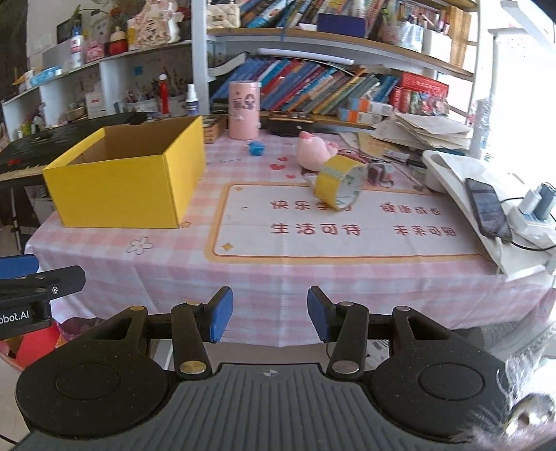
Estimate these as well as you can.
**I need to know: is the printed mat near (347, 236) nearer the camera than pixel (462, 112) is? Reply YES or NO.**
YES

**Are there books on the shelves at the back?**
Yes, there are books on the shelves.

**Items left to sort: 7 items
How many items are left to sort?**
There are 7 items left to sort.

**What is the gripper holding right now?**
The gripper isn't holding anything; its black jaws are open and empty.

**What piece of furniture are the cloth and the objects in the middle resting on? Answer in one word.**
Table

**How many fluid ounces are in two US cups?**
Two US cups hold 16 US fluid ounces.

